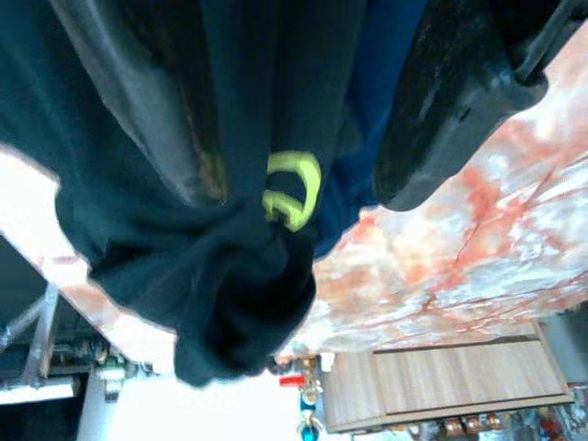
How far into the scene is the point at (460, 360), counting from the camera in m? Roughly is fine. 1.07
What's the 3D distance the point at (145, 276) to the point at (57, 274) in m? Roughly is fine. 0.24
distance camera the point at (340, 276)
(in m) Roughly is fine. 0.44
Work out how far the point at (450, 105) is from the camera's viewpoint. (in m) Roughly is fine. 0.06
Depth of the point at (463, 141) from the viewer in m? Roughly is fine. 0.07
